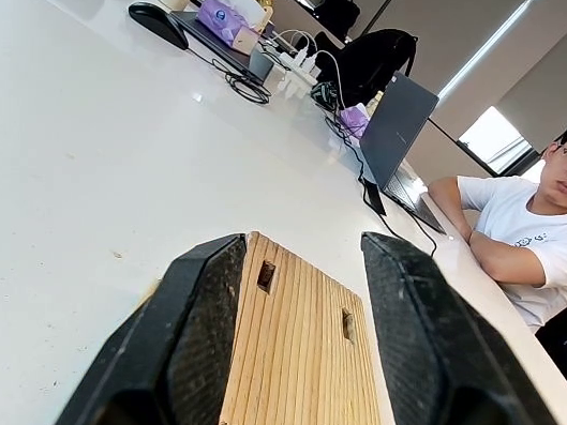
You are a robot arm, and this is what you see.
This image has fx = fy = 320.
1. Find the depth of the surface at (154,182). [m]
About 0.296 m
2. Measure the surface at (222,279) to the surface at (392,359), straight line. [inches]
About 1.7 in
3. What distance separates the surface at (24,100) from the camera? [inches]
About 10.7 in
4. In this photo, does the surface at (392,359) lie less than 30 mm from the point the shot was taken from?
Nope
